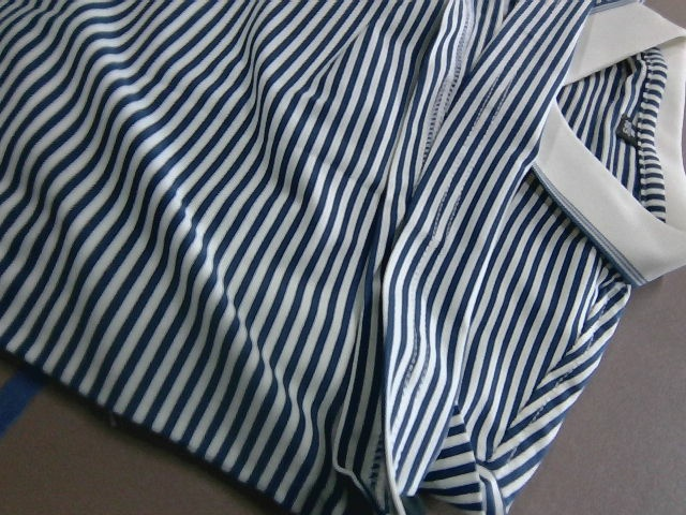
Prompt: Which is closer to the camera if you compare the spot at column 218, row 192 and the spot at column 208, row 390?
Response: The spot at column 208, row 390, by the look of it.

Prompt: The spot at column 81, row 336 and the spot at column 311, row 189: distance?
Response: 96 millimetres or so.

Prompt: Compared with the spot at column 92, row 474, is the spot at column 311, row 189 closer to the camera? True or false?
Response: false

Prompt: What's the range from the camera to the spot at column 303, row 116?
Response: About 209 millimetres.

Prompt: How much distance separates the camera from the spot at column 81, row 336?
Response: 156 millimetres or so.

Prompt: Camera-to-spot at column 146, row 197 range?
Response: Roughly 173 millimetres from the viewpoint.

